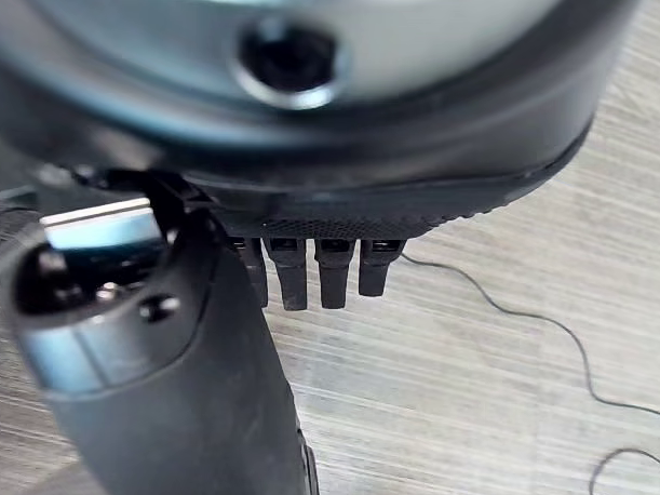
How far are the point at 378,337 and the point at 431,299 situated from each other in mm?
134

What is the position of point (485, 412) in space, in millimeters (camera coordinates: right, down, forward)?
(302, 321, 625)

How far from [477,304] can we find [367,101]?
2.296 feet

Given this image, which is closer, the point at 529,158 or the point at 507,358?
the point at 529,158

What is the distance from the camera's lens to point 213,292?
6.0cm

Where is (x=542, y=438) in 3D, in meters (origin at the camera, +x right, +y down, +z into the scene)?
(0.420, 0.377, 0.632)

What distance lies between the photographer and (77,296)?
5.5 cm

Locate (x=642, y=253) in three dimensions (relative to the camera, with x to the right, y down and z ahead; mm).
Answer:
(725, 14, 757)

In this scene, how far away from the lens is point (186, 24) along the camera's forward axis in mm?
43

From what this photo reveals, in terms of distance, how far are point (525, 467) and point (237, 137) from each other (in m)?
0.815

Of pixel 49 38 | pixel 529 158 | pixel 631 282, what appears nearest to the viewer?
pixel 49 38

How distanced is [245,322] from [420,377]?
63.1 cm

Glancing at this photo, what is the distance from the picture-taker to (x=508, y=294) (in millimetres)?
683

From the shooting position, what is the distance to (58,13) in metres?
0.041

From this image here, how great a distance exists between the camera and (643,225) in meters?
0.772

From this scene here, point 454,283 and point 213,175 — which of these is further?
point 454,283

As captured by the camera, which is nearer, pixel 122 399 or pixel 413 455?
pixel 122 399

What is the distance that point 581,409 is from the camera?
2.162 ft

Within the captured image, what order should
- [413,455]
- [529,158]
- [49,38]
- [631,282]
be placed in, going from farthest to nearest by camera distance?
1. [631,282]
2. [413,455]
3. [529,158]
4. [49,38]

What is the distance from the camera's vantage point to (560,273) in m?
0.713

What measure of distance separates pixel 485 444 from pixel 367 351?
28.7cm

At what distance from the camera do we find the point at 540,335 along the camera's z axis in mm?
677

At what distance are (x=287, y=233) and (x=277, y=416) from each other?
0.048 metres
